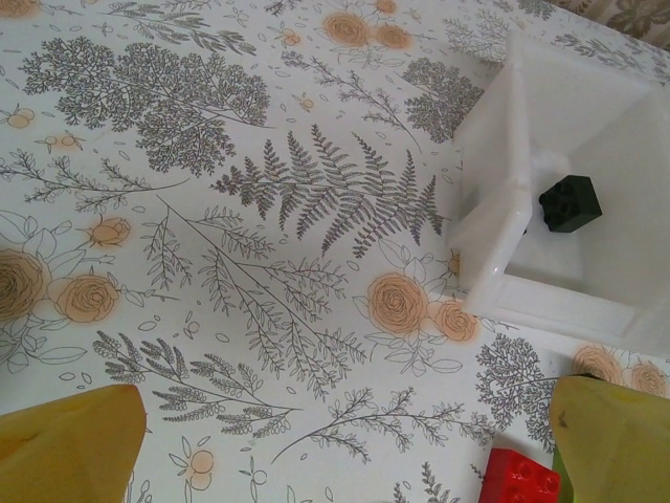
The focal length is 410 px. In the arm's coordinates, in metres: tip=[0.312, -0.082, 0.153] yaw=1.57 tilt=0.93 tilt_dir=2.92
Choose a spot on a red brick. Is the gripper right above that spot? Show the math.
Red brick: pixel (518, 480)
Going straight down, the gripper lands at: (275, 426)
Gap right in the picture ≈ 0.128 m
Gap up in the picture ≈ -0.028 m
Picture right, in the arm's axes = (cos(yaw), sin(yaw)) = (cos(1.57), sin(1.57)) = (0.001, 1.000)
Picture up, in the arm's axes = (-sin(yaw), cos(yaw)) = (-1.000, 0.001)
Move = gap right * picture right + gap up * picture up = 0.128 * (0.001, 1.000) + (-0.028) * (-1.000, 0.001) = (0.028, 0.128) m
Target = tip + move = (0.312, -0.082) + (0.028, 0.128) = (0.340, 0.046) m
Distance to move = sqrt(0.028^2 + 0.128^2) = 0.131 m
Lined up (within 0.02 m)? 0.131 >= 0.02, so no
